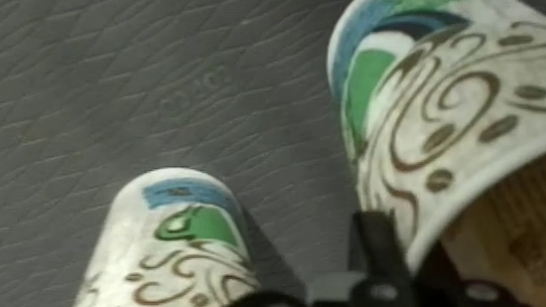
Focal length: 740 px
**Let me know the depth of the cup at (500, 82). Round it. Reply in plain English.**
About 0.15 metres from the camera.

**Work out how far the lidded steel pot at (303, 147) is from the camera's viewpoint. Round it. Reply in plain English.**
There isn't a lidded steel pot in this view.

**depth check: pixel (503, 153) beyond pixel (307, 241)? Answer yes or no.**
No

